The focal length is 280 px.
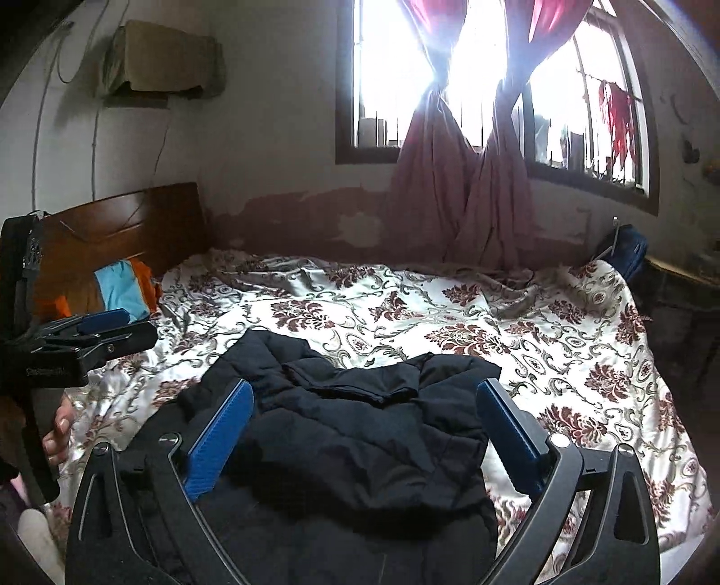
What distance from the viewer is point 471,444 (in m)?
0.298

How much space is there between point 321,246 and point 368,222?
279 mm

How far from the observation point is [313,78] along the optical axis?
3.355 ft

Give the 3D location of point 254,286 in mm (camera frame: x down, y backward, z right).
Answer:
(-68, -1057, -451)

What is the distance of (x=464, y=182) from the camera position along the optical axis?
1.045m

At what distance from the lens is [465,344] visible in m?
0.552

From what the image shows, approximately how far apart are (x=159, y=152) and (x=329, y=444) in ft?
5.378

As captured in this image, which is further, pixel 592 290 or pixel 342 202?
pixel 342 202

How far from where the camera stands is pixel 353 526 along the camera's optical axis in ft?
0.763

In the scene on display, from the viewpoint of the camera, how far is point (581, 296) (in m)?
0.836

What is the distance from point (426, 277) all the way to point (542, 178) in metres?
0.746

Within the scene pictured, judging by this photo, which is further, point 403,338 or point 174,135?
point 174,135

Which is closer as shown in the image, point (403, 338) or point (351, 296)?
point (403, 338)

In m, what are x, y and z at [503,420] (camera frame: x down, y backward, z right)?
(0.043, -0.086, 0.051)

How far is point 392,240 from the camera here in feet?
4.111

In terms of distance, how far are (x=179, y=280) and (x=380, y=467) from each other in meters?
1.297

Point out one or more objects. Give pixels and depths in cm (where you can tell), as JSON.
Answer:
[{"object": "brown wooden headboard", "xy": [131, 225]}, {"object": "jacket", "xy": [360, 428], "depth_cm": 34.5}]

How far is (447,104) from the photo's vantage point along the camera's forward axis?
0.956 metres
